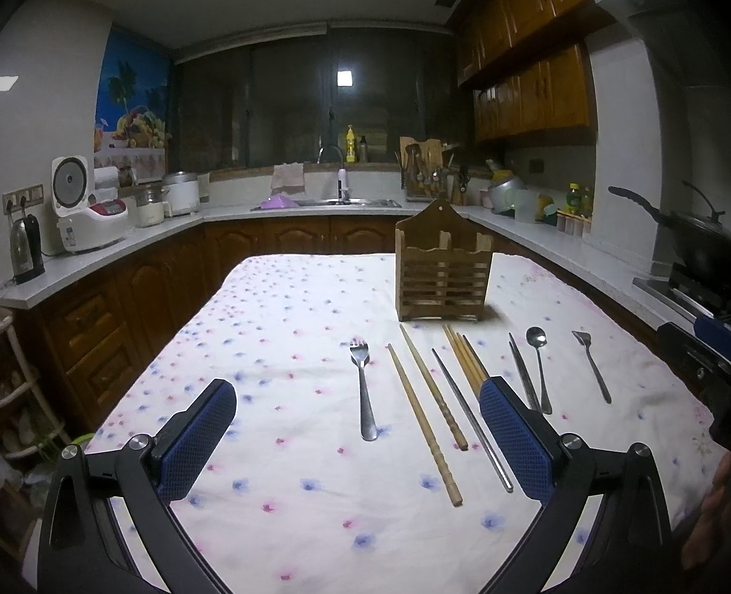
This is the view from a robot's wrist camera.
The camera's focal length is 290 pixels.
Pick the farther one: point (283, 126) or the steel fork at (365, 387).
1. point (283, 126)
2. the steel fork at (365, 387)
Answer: 1
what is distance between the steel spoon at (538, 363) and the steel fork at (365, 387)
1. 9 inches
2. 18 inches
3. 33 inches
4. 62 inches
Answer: 1
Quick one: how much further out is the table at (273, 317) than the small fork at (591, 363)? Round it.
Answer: 5 inches
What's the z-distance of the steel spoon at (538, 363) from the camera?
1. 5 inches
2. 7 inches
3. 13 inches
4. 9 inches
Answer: 3
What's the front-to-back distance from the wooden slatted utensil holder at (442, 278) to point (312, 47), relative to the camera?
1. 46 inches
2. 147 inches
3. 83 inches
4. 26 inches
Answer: 1
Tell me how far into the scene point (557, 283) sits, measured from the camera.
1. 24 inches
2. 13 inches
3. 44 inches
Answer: 1
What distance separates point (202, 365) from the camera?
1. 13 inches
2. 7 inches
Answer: 1
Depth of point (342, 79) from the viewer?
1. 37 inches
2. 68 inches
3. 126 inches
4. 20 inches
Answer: 2
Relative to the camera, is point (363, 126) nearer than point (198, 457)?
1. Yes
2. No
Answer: 2
